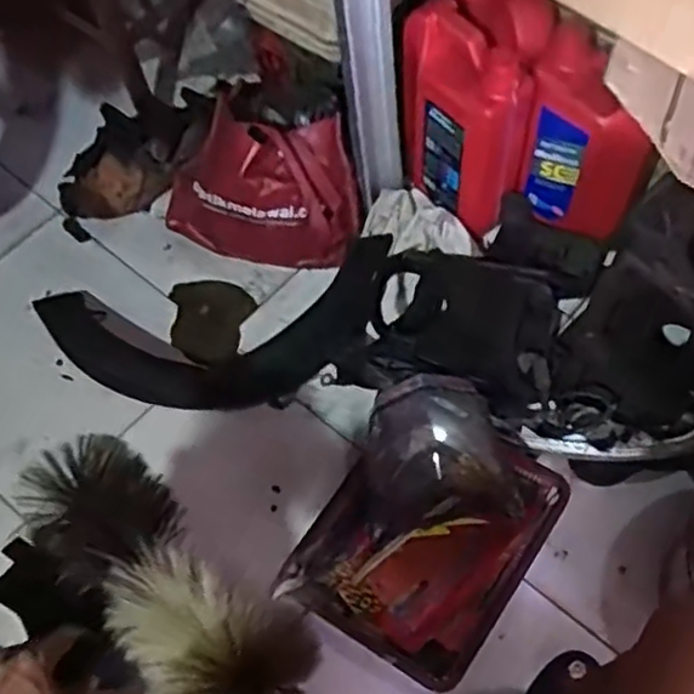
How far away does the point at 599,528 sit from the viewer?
3.588ft

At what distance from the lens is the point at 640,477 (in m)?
1.127

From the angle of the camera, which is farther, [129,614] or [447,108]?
[447,108]

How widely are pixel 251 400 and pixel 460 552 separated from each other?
0.410 m

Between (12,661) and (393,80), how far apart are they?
100.8 centimetres

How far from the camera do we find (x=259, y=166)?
1.208 m

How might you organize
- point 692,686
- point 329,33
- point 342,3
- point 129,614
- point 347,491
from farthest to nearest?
point 329,33, point 342,3, point 347,491, point 129,614, point 692,686

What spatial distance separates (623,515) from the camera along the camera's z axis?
1.101 meters

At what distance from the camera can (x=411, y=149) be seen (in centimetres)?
132.9

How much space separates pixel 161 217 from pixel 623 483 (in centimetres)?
90.2

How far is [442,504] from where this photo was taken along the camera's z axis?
3.442ft

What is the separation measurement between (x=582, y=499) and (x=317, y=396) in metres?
0.442

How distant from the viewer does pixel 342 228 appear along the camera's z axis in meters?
1.294

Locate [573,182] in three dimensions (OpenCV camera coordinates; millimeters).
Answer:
(364, -255, 1242)

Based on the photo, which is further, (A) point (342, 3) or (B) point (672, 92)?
(A) point (342, 3)

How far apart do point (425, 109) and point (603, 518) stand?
0.687 meters

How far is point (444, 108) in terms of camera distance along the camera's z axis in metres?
1.193

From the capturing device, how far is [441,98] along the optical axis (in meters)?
1.197

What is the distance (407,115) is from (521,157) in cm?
19.6

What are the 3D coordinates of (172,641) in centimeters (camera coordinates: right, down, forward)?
(-13.9, 23.7, 59.5)

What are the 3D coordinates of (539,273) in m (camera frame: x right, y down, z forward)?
(0.319, -0.116, 1.265)

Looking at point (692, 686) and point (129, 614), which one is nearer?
point (692, 686)

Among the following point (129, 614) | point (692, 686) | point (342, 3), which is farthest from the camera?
point (342, 3)
